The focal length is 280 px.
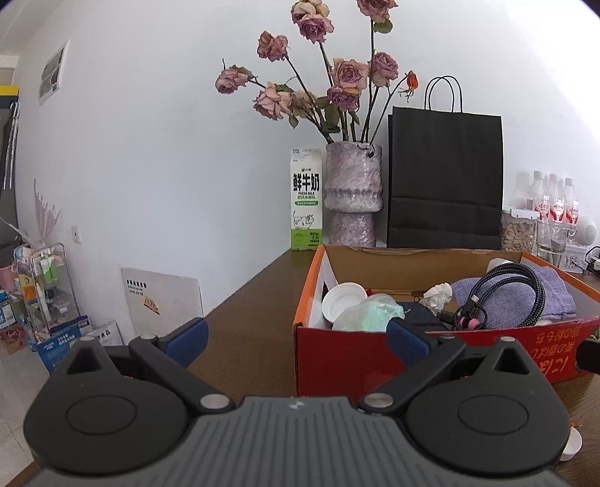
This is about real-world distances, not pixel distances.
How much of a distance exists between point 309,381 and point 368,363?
0.133ft

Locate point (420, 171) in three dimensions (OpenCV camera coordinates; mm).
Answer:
(255, -164, 526)

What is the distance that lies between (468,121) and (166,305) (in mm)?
1103

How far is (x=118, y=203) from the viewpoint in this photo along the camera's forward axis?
3.053 ft

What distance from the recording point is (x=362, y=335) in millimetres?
160

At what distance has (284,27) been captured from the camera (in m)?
0.604

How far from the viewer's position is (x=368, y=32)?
549mm

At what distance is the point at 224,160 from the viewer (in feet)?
2.494

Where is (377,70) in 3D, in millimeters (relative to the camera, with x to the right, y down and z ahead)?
(149, -339, 432)

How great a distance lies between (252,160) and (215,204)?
177 millimetres

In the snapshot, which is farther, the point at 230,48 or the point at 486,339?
the point at 230,48

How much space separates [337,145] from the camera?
55.2 centimetres

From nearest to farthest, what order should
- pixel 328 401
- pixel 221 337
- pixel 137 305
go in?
1. pixel 328 401
2. pixel 221 337
3. pixel 137 305

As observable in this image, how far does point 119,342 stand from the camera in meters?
1.124

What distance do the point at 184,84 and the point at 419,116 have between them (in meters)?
0.706

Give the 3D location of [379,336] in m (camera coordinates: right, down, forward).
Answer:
(0.049, 0.051, 0.158)

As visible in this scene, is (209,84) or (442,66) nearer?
(442,66)

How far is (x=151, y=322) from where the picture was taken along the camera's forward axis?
3.345ft

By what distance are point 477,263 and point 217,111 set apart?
76.0 cm

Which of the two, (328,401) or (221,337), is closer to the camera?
(328,401)

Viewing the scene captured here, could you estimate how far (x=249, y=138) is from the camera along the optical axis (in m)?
0.722

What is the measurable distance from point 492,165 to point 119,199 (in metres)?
1.193

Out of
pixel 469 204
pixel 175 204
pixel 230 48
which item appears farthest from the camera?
pixel 175 204
